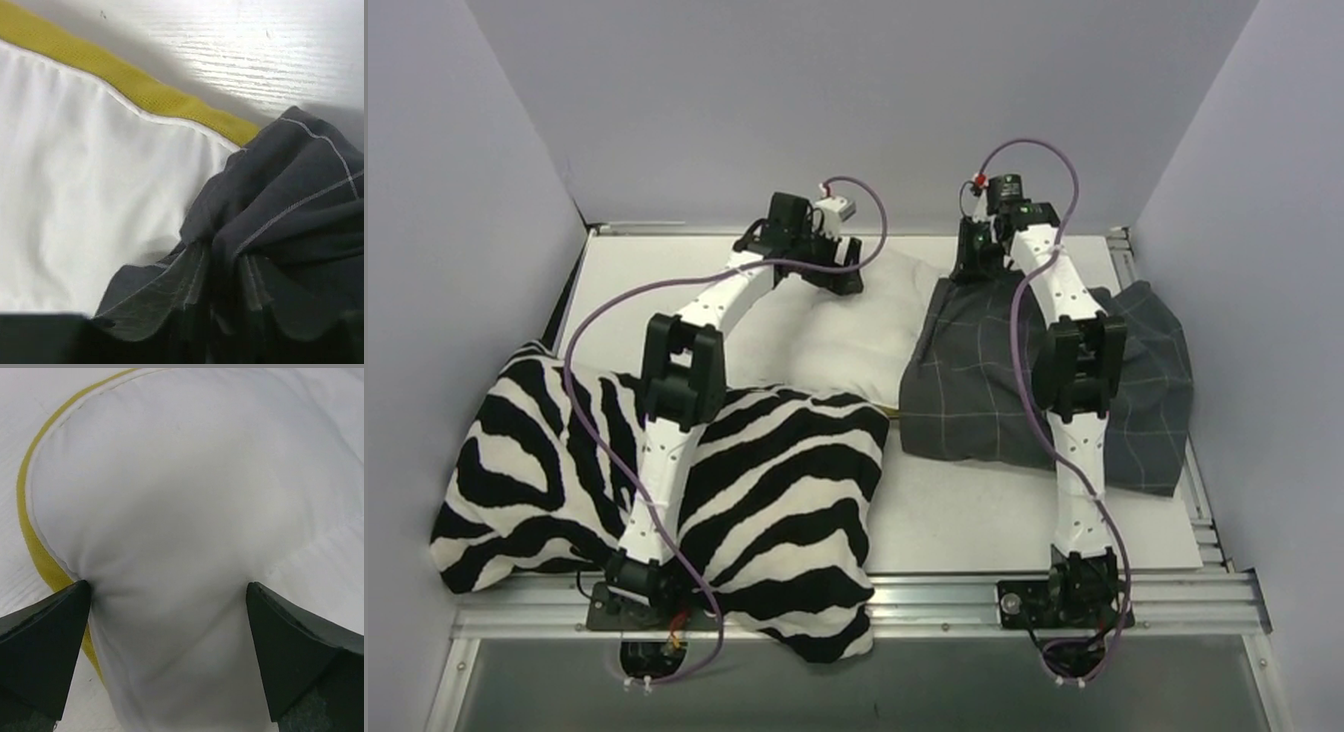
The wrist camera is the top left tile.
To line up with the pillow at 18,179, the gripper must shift left.
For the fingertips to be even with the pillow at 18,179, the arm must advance 5.7 cm.
